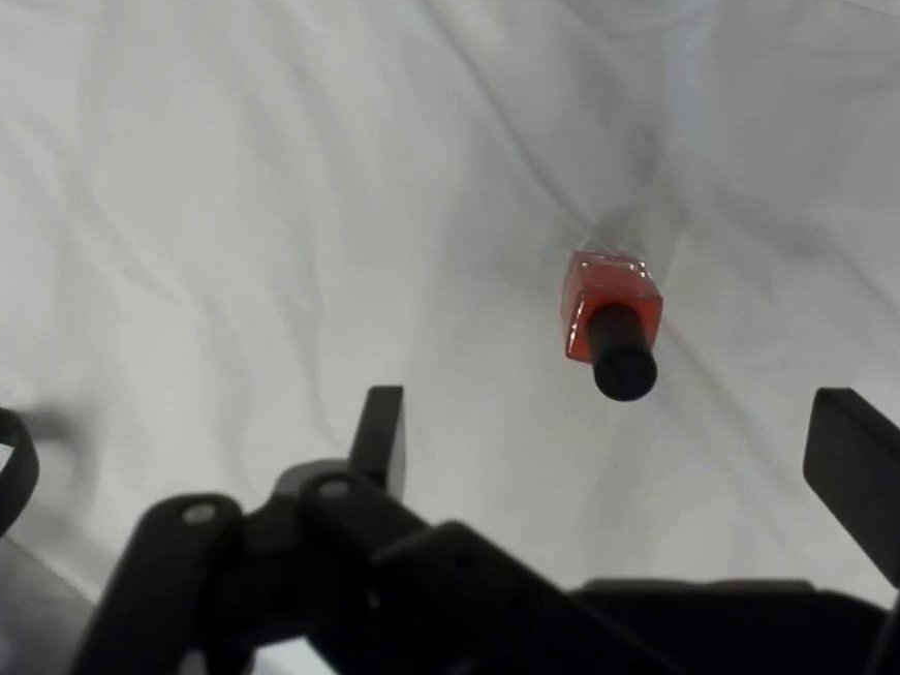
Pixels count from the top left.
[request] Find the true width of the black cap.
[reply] Around 16 mm
